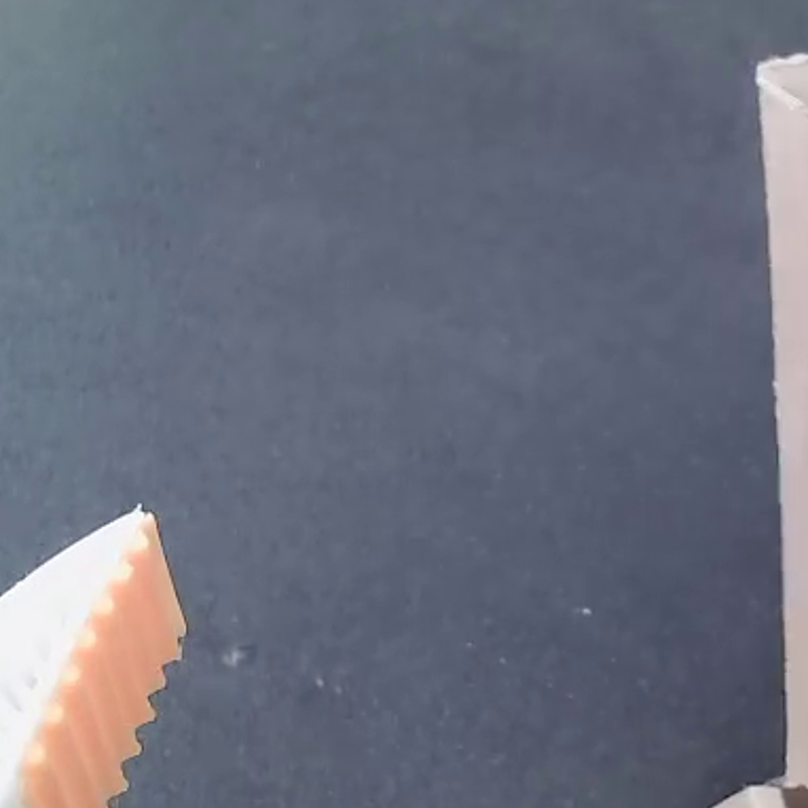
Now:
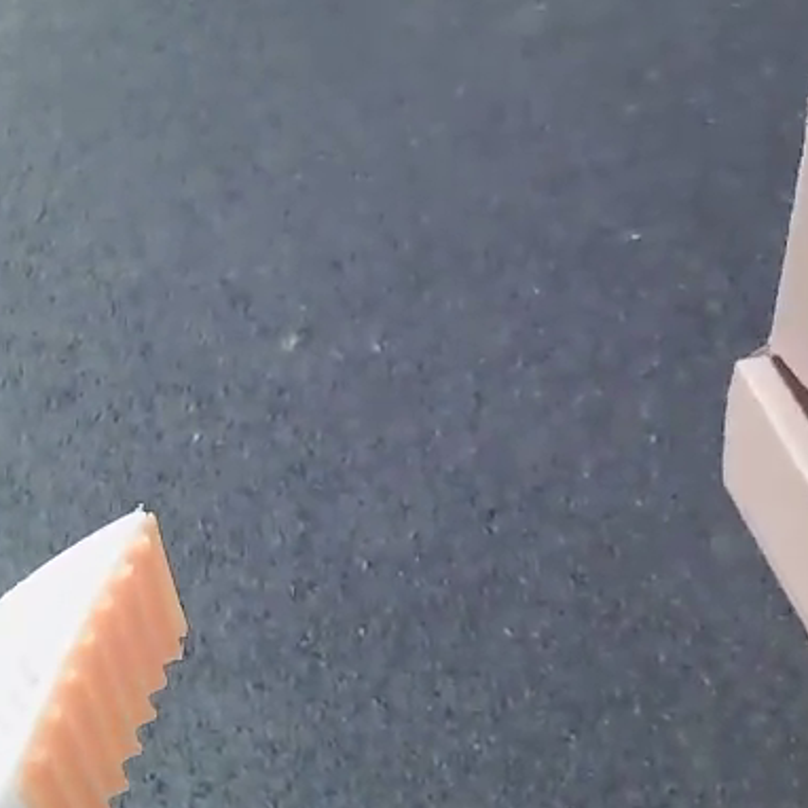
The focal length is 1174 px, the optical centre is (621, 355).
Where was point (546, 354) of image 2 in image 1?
[476, 709]
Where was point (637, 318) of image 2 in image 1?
[566, 687]
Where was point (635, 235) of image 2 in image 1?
[572, 605]
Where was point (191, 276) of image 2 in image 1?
hidden
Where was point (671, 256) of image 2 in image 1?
[604, 631]
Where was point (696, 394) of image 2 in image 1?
[615, 766]
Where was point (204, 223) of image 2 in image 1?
[145, 506]
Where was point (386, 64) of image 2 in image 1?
[343, 376]
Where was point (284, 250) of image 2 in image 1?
[225, 555]
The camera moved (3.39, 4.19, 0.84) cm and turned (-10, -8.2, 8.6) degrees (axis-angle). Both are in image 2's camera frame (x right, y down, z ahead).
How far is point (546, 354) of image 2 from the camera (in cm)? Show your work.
Match in image 1: (476, 709)
Lens distortion: too large to triangulate
Depth ≈ 29.4 cm
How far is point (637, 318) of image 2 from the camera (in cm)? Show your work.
Match in image 1: (566, 687)
Lens distortion: too large to triangulate
Depth ≈ 29.6 cm
